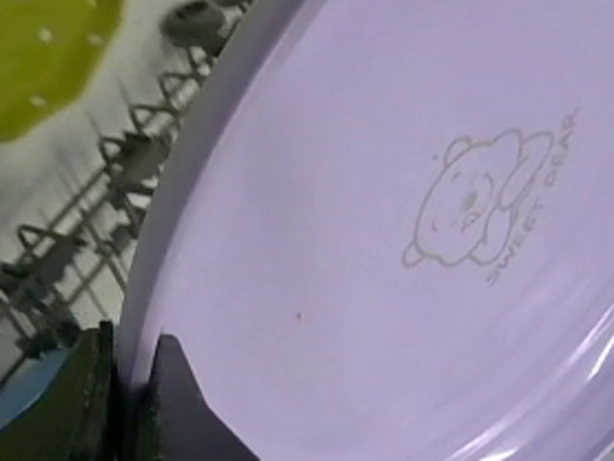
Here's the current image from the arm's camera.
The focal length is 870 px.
Let me know how far beyond the surface at (209, 289) the surface at (559, 424) sits along the viewing direction. I need it in cm.
Answer: 10.7
In this photo, does the surface at (278, 178) lie less than 7 cm from the point the shot was taken from? Return a boolean.
Answer: False
Taking depth into account, what's the distance between the surface at (293, 309) and the surface at (584, 273) (cm)?
Answer: 10.1
